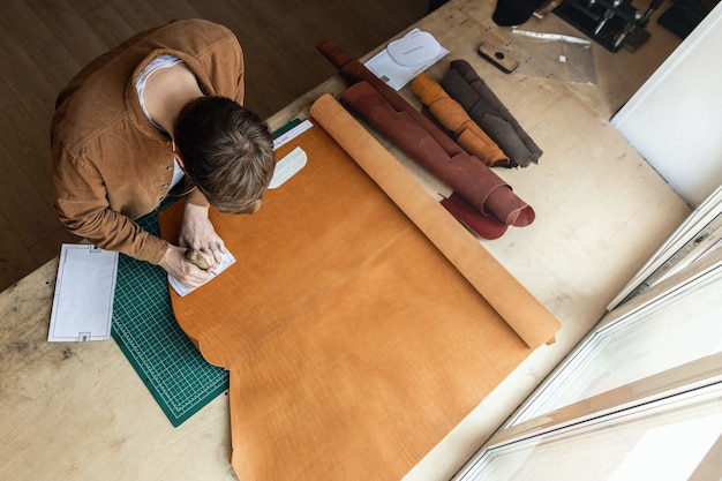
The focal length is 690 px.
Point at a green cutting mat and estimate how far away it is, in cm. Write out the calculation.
Position in the image: (160, 339)
Endpoints: (140, 219), (190, 415)
Apparent span = √((190 - 140)² + (415 - 219)²) = 202 px
True span ≈ 50.0 cm
Depth = focal length · true span / apparent span = 690 · 50.0 / 202 = 170.8 cm
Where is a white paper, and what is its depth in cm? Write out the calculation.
Position in the image: (83, 294)
Endpoints: (75, 340), (91, 246)
Apparent span = √((91 - 75)² + (340 - 246)²) = 95 px
True span ≈ 24.0 cm
Depth = focal length · true span / apparent span = 690 · 24.0 / 95 = 174.3 cm
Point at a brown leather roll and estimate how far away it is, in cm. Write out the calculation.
Position in the image: (428, 142)
Endpoints: (320, 50), (525, 225)
Apparent span = √((525 - 320)² + (225 - 50)²) = 270 px
True span ≈ 78.8 cm
Depth = focal length · true span / apparent span = 690 · 78.8 / 270 = 201.4 cm
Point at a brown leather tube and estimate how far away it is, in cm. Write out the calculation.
Position in the image: (489, 113)
Endpoints: (450, 66), (534, 163)
Apparent span = √((534 - 450)² + (163 - 66)²) = 128 px
True span ≈ 39.7 cm
Depth = focal length · true span / apparent span = 690 · 39.7 / 128 = 214.0 cm
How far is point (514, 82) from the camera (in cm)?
224.2
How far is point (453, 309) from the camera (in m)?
1.85
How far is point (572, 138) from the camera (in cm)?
216.6
